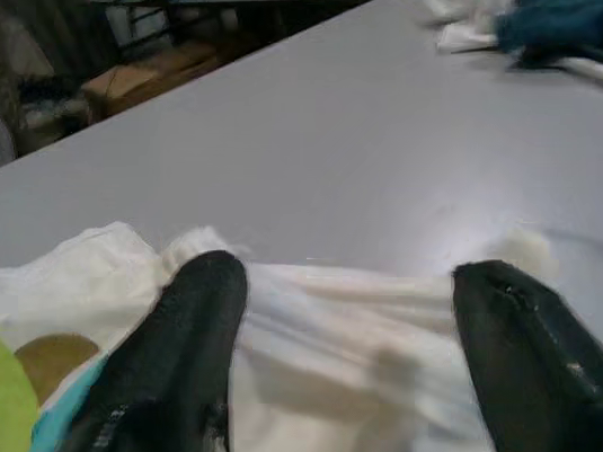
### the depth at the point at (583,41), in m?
0.439

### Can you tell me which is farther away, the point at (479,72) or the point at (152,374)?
point at (479,72)

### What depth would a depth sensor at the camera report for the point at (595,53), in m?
0.432

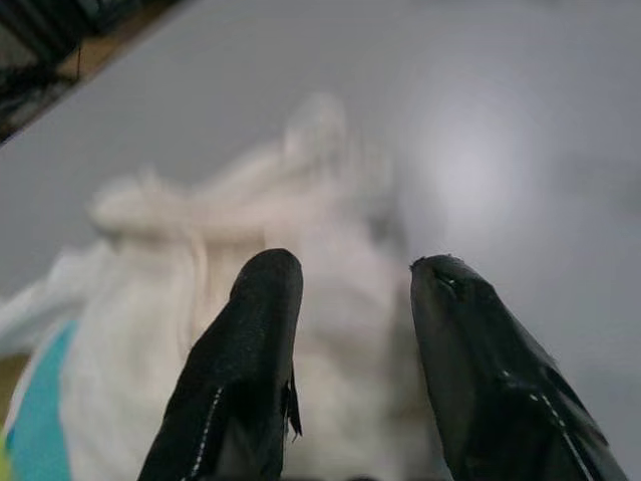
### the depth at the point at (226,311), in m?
0.072

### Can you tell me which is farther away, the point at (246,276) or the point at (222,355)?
point at (246,276)

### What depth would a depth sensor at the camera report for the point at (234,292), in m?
0.080

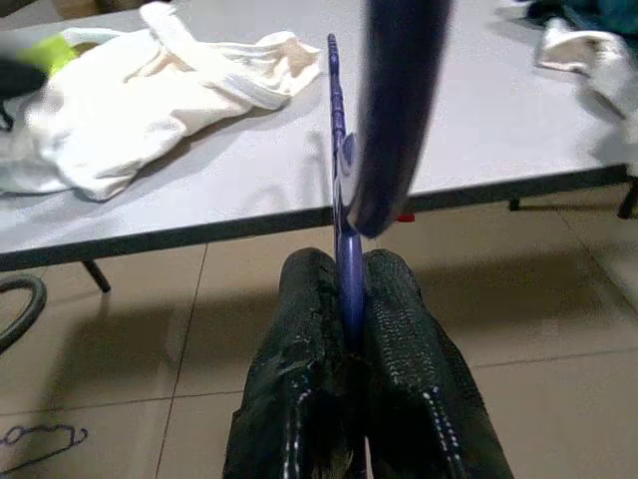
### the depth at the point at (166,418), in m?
0.862

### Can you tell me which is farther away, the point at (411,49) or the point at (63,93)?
point at (63,93)

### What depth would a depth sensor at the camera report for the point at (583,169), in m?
0.232

